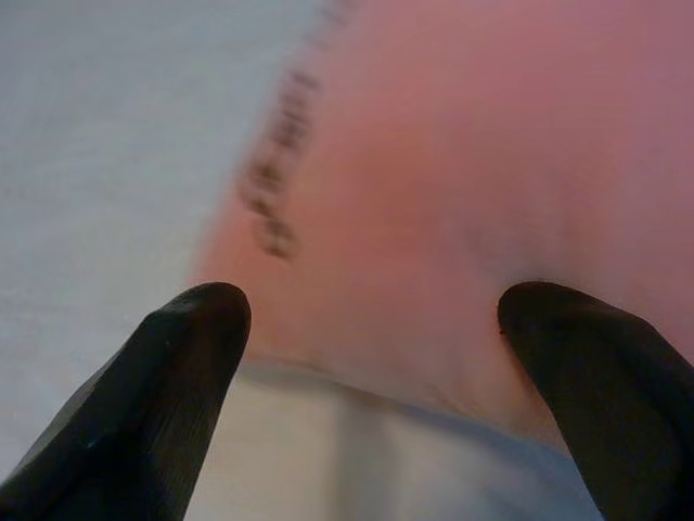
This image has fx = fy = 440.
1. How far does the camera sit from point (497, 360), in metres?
Around 0.10 metres
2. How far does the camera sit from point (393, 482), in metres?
Around 0.16 metres
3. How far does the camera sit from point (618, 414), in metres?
Around 0.07 metres
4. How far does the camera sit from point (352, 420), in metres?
Around 0.17 metres
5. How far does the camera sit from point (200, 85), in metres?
Around 0.38 metres
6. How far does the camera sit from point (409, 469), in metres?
Around 0.16 metres
